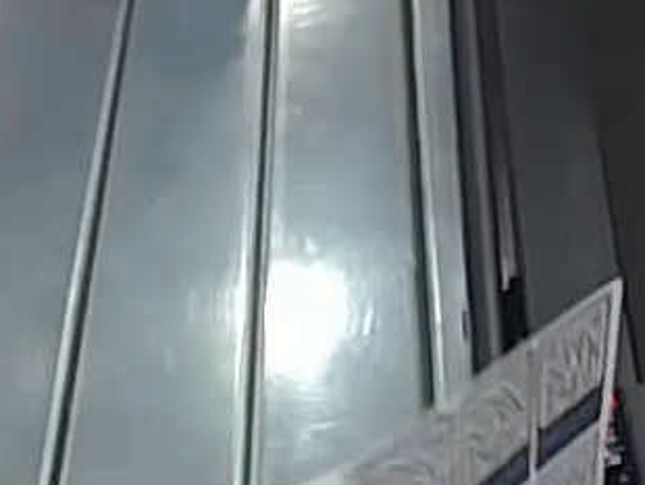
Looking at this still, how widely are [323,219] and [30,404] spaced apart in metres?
0.208

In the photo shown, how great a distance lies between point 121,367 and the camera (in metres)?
0.768

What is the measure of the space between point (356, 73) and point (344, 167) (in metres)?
0.093

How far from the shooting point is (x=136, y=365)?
0.768 m

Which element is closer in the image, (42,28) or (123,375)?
(123,375)

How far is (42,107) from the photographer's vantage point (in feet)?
2.979

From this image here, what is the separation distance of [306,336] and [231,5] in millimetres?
315

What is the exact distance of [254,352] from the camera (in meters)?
0.769

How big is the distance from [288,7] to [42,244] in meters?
0.266

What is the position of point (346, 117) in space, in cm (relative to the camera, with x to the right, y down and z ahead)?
(1.6, -8.4, 88.9)

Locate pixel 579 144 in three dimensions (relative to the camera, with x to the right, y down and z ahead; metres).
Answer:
(0.238, -0.091, 1.213)

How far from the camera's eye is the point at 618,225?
1.187 meters

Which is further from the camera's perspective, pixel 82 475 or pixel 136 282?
pixel 136 282

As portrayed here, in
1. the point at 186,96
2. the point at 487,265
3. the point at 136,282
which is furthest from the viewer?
the point at 186,96

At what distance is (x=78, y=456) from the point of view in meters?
0.725

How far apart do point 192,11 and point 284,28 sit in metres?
0.070

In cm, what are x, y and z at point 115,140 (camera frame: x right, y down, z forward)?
(-13.6, -6.7, 88.8)

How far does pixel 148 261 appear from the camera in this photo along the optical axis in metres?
0.822

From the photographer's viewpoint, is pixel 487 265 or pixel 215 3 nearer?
pixel 487 265

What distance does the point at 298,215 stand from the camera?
32.86 inches

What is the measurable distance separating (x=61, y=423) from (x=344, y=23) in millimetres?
369

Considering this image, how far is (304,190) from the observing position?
84.7 centimetres

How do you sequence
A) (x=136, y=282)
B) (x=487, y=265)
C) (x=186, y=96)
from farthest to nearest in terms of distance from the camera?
(x=186, y=96)
(x=136, y=282)
(x=487, y=265)
